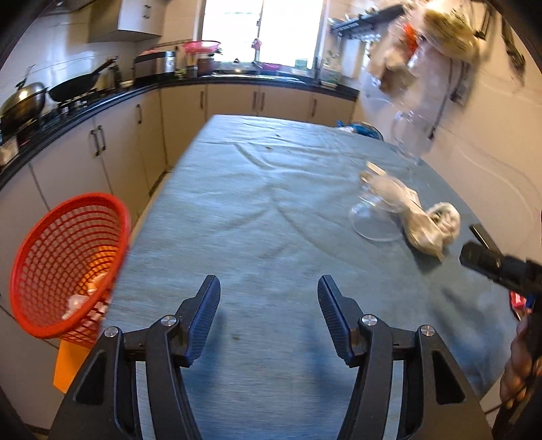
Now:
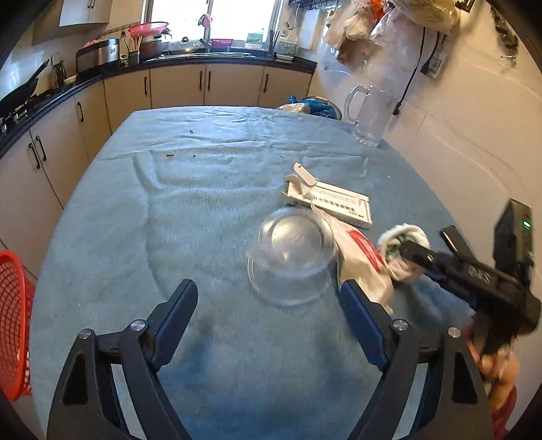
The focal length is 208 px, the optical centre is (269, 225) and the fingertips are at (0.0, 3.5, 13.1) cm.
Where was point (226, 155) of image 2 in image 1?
[312, 154]
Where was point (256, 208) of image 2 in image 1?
[346, 188]
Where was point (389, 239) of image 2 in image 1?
[432, 214]
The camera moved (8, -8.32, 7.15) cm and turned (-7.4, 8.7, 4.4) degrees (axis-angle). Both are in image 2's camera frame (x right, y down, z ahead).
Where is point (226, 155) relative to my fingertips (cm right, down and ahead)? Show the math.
In image 1: (312, 154)
Lens distortion: too large to triangulate
Estimated depth ≈ 29.5 cm
Right of the camera ≈ -6.5 cm
Down from the camera ≈ -10.5 cm
From the fingertips = (right, down, depth) - fingertips = (-6.5, -10.5, 29.5) - (0.0, 3.5, 13.1) = (-6.5, -14.0, 16.4) cm
Would the fingertips close on that exact spot? no
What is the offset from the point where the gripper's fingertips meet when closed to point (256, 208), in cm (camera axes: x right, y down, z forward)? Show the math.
In image 1: (346, 188)
Lens distortion: too large to triangulate
Estimated depth ≈ 23.4 cm
Right of the camera = (x - centre x) · depth / focal length = (256 - 269) · 23.4 / 208 = -1.5 cm
Down from the camera = (y - centre y) · depth / focal length = (208 - 225) · 23.4 / 208 = -1.9 cm
From the fingertips = (right, down, depth) - fingertips = (-1.5, -1.9, 23.4) - (0.0, 3.5, 13.1) = (-1.5, -5.4, 10.3) cm
Would the fingertips close on that exact spot? no
